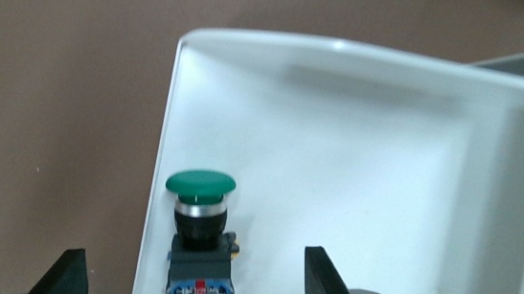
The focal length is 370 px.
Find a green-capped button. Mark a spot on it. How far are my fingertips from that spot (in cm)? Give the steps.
Where the fingertips would meet: at (195, 254), depth ≈ 16.4 cm
Green-capped button: at (196, 187), depth ≈ 19.0 cm
Ahead = object depth − fingertip depth = 19.0 − 16.4 = 2.6 cm
Right of the fingertips ≈ -0.1 cm
Down from the fingertips ≈ -2.5 cm
Distance = √(ahead² + right² + down²) = √(2.6² + (-0.1)² + (-2.5)²) = 3.6 cm
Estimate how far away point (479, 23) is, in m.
0.312
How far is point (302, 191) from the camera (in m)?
0.226
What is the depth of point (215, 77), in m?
0.218
